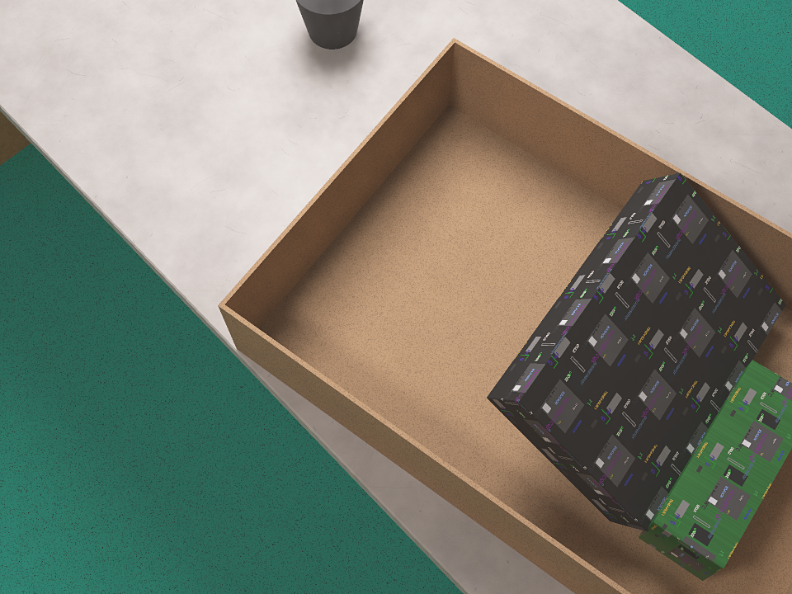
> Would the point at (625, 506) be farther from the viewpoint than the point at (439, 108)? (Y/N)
N
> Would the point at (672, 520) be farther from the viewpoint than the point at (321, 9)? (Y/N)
N
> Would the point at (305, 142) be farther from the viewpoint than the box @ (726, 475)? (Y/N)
Y
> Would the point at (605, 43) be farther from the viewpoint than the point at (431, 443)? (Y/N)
Y
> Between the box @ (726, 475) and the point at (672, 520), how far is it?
~2.7 inches
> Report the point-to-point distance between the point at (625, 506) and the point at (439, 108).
20.1 inches
